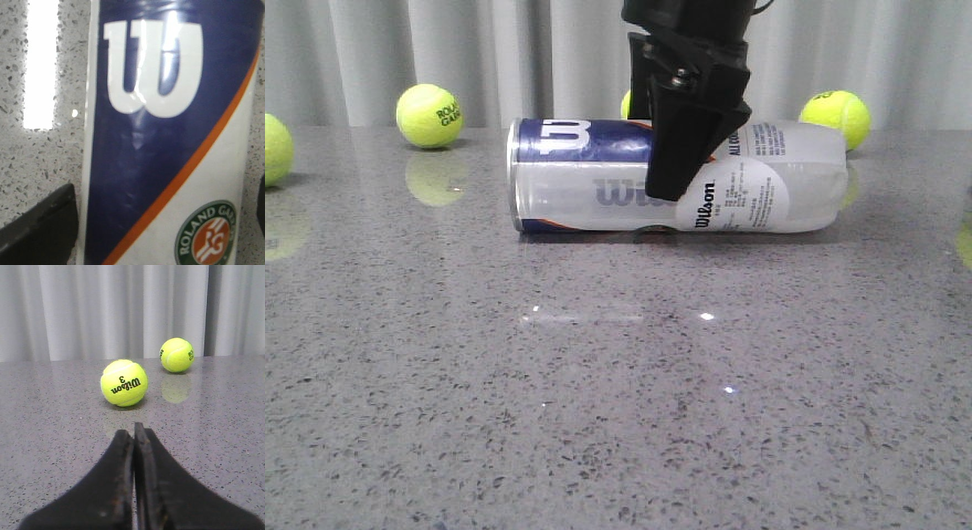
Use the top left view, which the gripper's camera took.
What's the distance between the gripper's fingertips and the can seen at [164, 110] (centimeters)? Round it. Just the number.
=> 5
